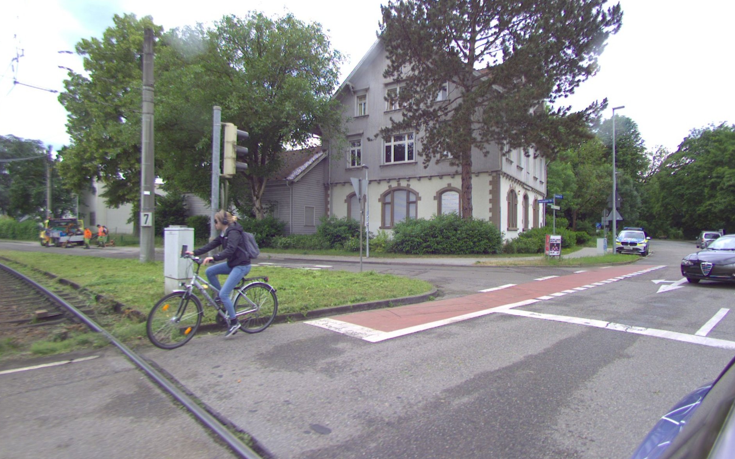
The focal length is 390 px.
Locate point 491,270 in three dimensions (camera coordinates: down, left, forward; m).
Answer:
(1.48, -4.61, 14.42)

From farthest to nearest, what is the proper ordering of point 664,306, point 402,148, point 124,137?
point 402,148 → point 124,137 → point 664,306

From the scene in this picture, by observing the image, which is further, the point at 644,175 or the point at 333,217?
the point at 644,175

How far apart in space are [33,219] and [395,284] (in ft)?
178

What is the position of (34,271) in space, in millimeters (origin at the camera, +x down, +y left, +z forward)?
(1457, 12032, 13851)

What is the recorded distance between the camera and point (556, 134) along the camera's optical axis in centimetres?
1793

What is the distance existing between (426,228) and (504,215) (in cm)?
676

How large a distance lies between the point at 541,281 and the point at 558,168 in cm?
3738

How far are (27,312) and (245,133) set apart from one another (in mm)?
5532

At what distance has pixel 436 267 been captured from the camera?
52.3ft

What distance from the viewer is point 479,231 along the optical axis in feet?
65.5

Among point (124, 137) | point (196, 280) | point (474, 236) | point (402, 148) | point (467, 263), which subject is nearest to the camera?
point (196, 280)

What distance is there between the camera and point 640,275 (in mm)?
12657

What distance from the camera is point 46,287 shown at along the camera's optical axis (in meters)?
10.5

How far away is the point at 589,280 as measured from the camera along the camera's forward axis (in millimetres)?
11411

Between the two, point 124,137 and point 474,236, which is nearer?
point 474,236

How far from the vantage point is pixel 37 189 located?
150 ft

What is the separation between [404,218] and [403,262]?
213 inches

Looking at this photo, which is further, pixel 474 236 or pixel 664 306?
pixel 474 236

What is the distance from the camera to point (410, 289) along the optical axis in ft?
29.1

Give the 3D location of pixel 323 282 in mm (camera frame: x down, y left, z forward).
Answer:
(1213, 1046, 9198)

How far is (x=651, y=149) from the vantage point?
7032 cm

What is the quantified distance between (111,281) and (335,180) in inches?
793
